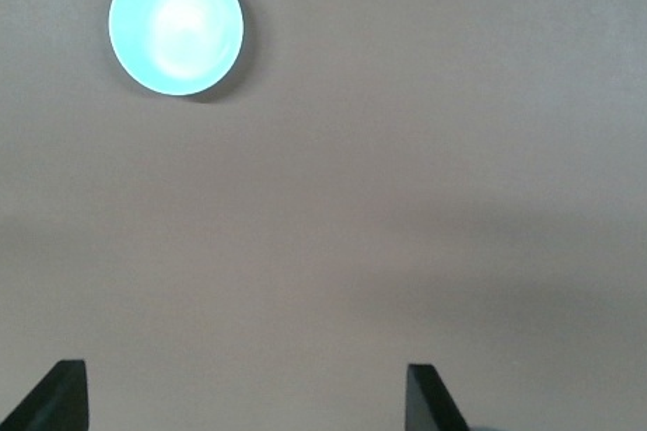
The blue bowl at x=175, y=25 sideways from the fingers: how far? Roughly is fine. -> 4 in to the left
